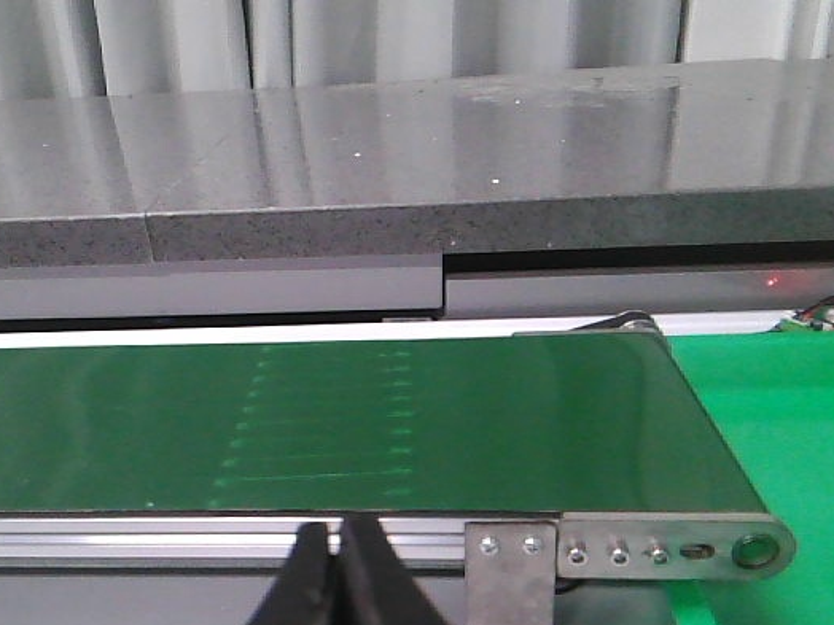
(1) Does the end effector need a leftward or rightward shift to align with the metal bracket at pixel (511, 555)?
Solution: Right, that's it.
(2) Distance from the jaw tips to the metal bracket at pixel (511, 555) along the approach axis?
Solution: Around 16 centimetres forward.
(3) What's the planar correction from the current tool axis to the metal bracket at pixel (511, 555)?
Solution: The gripper should go 6 centimetres right and 10 centimetres down.
